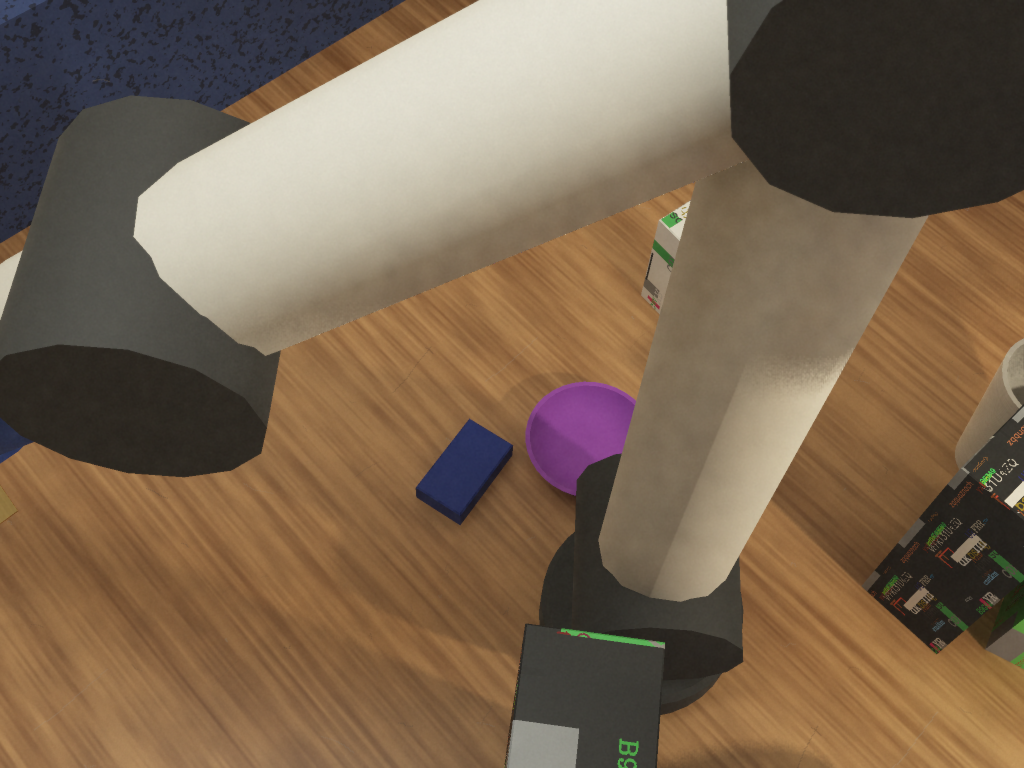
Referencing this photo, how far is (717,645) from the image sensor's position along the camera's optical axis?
0.615m

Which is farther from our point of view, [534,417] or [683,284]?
[534,417]

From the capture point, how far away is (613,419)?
31.52 inches

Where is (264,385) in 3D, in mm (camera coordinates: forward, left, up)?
(396, 82, -1)

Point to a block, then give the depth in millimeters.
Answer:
(464, 471), 765 millimeters

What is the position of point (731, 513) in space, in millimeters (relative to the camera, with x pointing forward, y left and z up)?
(510, -94, -55)

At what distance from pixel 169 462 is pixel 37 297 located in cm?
8.0

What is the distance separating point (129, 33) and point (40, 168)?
11.5 centimetres

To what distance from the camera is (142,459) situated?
1.390 ft

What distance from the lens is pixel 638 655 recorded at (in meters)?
0.512

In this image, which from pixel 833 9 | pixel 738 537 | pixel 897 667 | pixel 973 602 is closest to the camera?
pixel 833 9

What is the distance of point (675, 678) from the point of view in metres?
0.670

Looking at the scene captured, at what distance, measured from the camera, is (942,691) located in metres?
0.724

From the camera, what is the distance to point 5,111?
0.783m

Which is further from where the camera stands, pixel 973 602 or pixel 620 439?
pixel 620 439

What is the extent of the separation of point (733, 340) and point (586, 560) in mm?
267

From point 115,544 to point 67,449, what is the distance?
0.351 metres

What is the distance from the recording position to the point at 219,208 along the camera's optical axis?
35.9 cm
